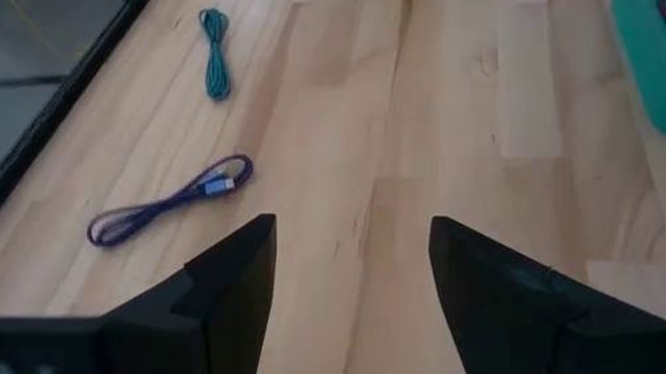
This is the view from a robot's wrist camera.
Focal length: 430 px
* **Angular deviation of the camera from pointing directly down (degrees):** 37
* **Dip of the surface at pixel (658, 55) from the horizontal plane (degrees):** 83
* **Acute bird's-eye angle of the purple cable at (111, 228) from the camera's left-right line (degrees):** 18
